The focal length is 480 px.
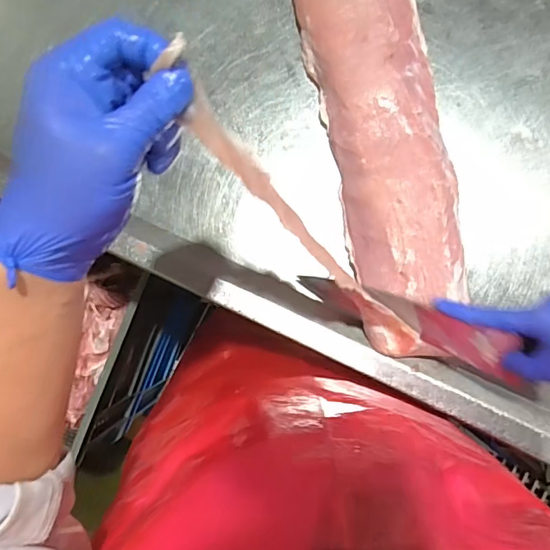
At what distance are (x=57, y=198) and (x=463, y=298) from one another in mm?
395

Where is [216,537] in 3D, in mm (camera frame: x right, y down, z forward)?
(-29, 128, 232)

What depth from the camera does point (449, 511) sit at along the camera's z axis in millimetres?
262

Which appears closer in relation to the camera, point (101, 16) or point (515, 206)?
point (515, 206)

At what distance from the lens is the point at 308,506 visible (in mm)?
251

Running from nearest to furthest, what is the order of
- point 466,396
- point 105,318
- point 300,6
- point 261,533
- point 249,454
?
point 261,533 < point 249,454 < point 466,396 < point 300,6 < point 105,318

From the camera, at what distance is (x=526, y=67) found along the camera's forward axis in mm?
543

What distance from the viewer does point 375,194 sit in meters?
0.50

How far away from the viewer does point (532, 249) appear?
525 mm

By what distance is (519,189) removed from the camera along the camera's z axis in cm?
53.1

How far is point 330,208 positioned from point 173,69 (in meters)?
0.32

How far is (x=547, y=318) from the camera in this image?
1.293ft

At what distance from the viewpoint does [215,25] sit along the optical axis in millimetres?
570

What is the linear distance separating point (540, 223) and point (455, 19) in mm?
256

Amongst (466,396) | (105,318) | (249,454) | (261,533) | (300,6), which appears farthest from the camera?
(105,318)

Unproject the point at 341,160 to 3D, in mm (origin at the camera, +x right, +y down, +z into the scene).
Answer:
(75, -128, 534)

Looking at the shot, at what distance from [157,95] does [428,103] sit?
1.212 feet

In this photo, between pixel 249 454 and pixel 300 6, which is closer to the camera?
pixel 249 454

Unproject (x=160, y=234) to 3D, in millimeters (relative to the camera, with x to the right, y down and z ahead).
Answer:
(-132, -47, 549)

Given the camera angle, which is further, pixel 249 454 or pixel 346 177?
pixel 346 177

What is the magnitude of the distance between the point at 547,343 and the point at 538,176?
227 mm

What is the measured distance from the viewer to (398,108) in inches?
19.84

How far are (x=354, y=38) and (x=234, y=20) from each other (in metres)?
0.15
